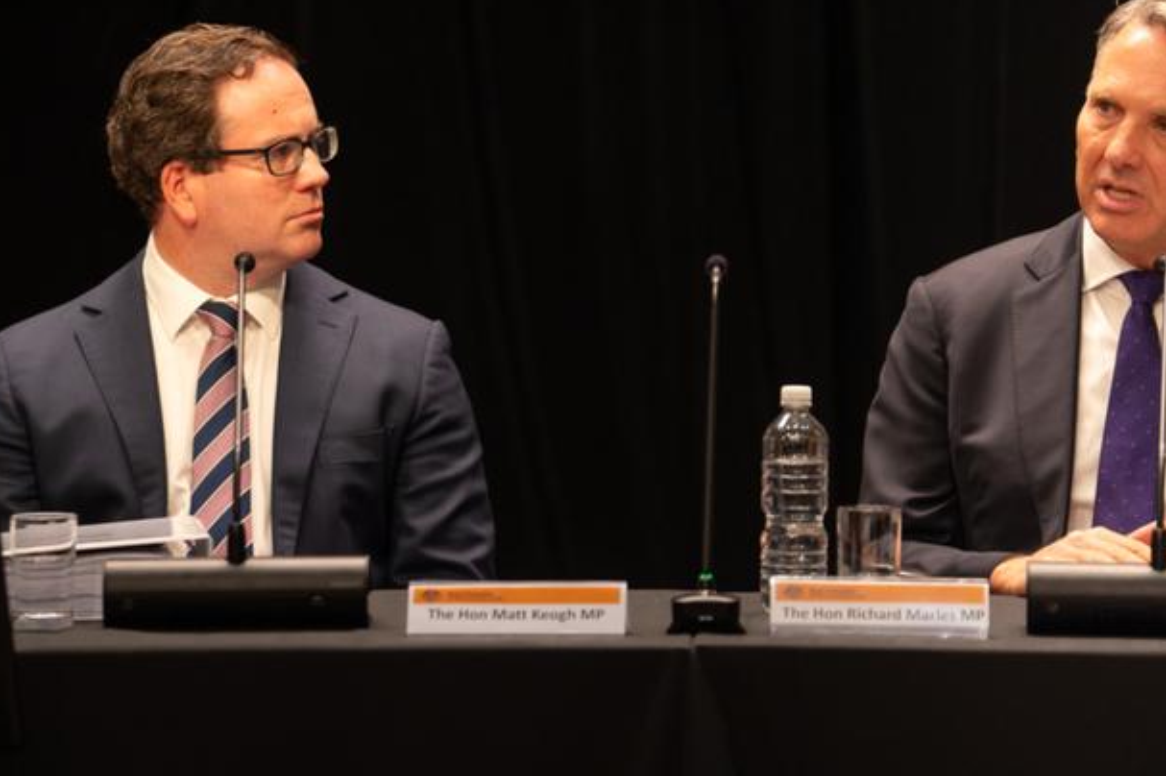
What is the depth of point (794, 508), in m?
6.023
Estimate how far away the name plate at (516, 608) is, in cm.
444.1
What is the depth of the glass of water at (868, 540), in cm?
503.5
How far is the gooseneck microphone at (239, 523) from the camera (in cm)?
471.5
